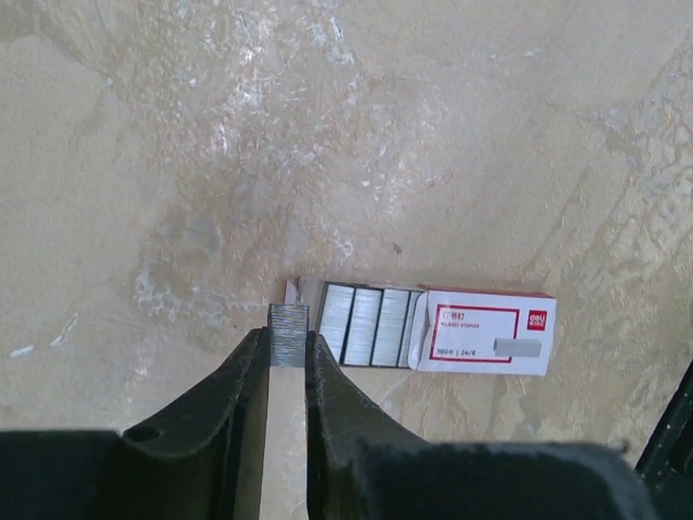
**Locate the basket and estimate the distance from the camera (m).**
no basket in this image

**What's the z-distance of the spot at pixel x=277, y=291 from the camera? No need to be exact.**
0.21 meters

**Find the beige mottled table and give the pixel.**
x=42, y=195

